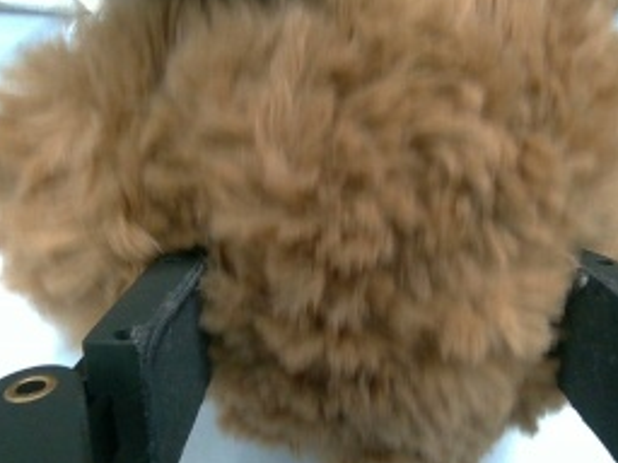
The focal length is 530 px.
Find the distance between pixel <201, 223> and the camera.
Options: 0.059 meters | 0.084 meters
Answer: 0.084 meters
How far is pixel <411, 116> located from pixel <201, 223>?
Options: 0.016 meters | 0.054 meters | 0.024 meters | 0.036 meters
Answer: 0.036 meters
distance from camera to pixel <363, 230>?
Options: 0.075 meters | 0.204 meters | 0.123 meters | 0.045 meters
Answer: 0.075 meters
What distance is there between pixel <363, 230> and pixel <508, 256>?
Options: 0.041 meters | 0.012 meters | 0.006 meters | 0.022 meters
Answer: 0.022 meters
